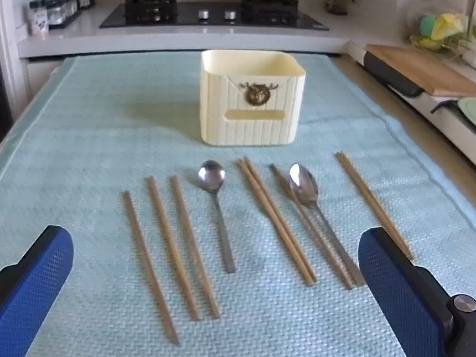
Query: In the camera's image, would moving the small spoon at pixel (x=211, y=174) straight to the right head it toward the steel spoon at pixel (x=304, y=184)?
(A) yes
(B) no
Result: A
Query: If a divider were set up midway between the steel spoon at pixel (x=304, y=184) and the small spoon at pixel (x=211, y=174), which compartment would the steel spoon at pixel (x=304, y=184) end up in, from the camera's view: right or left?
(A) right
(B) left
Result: A
